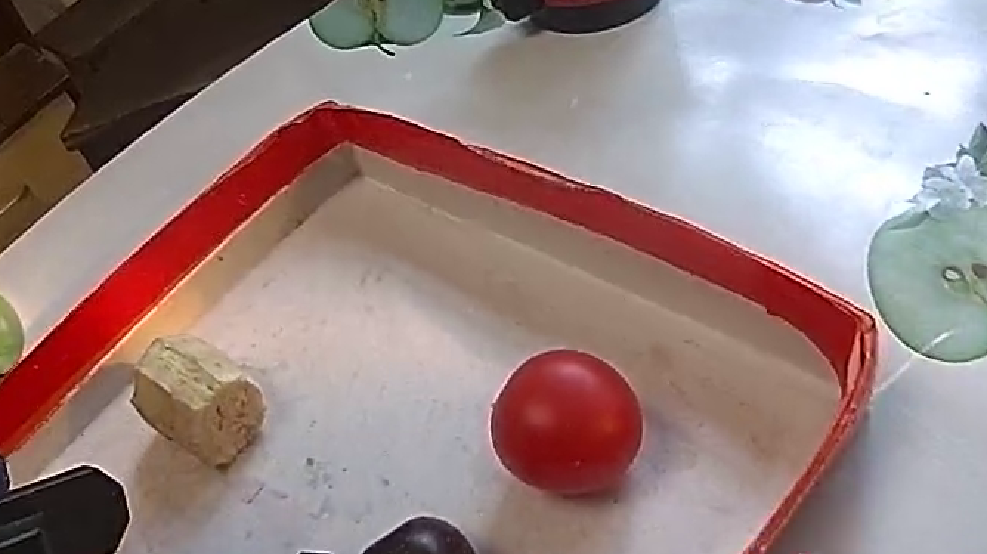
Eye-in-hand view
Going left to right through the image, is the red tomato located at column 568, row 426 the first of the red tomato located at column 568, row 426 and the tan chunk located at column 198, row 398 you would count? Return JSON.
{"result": "no"}
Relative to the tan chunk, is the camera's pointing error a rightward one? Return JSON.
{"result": "yes"}
